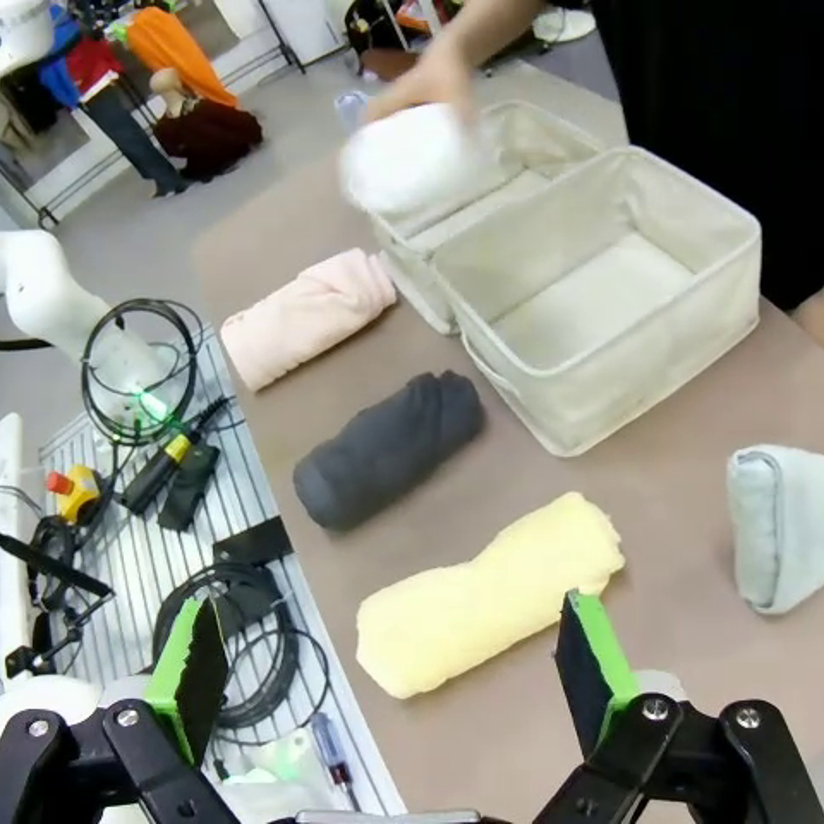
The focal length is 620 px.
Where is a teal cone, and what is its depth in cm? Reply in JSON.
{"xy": [807, 517], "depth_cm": 37.0}
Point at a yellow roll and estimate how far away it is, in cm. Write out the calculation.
Location: (490, 593)
Endpoints: (360, 664), (617, 530)
Apparent size = sqrt((617 - 360)**2 + (664 - 530)**2) = 290 px
Actual size ~ 24.2 cm
Depth = focal length * actual size / apparent size = 620 * 24.2 / 290 = 51.7 cm
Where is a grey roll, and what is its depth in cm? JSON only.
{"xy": [387, 450], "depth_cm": 61.1}
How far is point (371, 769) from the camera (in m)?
0.636
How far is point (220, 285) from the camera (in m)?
1.002
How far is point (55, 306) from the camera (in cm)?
85.6
